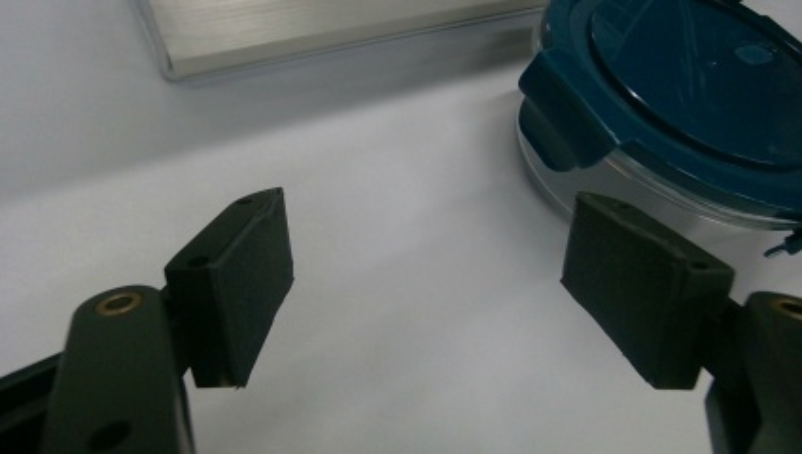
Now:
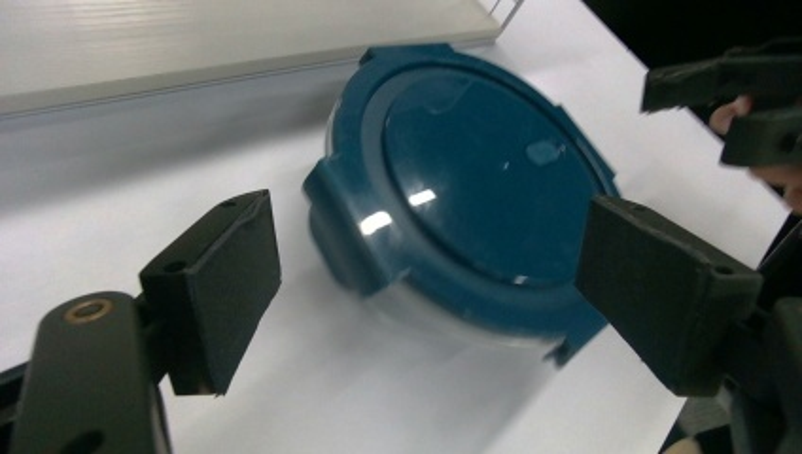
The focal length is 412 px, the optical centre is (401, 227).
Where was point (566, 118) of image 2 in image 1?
[774, 26]
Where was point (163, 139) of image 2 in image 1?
[372, 75]
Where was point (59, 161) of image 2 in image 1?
[302, 90]
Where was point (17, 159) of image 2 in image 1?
[276, 89]
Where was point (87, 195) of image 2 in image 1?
[323, 115]
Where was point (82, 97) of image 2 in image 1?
[316, 41]
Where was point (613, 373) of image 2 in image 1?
out of view
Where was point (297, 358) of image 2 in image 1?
[498, 252]
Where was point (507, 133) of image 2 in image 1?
[711, 37]
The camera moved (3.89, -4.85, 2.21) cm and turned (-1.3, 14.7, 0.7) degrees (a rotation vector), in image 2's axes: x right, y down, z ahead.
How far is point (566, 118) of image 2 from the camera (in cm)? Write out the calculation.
Match in image 1: (774, 26)
Lens distortion: small
With the camera's turn undone = (774, 26) rotated by (1.3, -14.7, -0.7) degrees = (616, 45)
Shift in y = 45 − 118 = -73 px
Pixels from centre = 45 − 227 = -182 px
Depth = (focal length × move down − pixels from centre × move ahead) ÷ shift = (412 × (-4.85) − (-182) × 2.21) ÷ (-73) = (-1998.2 − (-402.22)) ÷ (-73) = -1595.98 ÷ (-73) = 21.9 cm
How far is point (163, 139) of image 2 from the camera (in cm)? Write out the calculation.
Match in image 1: (372, 75)
Lens distortion: small
With the camera's turn undone = (372, 75) rotated by (1.3, -14.7, -0.7) degrees = (258, 57)
Shift in x = 258 − 163 = 95 px
Pixels from centre = 258 − 401 = -143 px
Depth = (focal length × move right − pixels from centre × move ahead) ÷ shift = (412 × 3.89 − (-143) × 2.21) ÷ 95 = (1602.68 − (-316.03)) ÷ 95 = 1918.71 ÷ 95 = 20.2 cm
